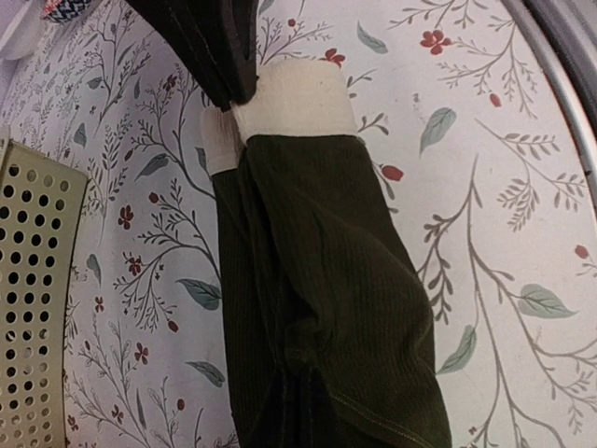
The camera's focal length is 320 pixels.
Operator: What distance separates the surface at (428, 293) from the camera (mm)?
Robot: ~132 mm
Operator: Out of the surface at (241, 358) and the surface at (451, 404), which one is the farther away?
Robot: The surface at (241, 358)
Operator: ok so the surface at (390, 72) and the surface at (131, 22), which one is further away from the camera in this shot
Robot: The surface at (131, 22)
